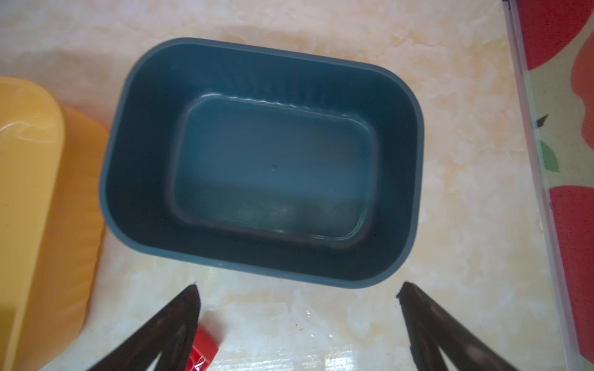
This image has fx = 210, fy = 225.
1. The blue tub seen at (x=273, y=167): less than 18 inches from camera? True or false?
true
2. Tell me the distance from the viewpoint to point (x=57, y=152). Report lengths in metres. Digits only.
0.162
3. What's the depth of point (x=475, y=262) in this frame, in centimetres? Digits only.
21.4
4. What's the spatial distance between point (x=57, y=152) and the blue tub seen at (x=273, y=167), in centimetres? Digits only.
17.2
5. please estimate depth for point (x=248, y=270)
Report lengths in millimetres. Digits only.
150
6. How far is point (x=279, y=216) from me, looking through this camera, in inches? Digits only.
8.5
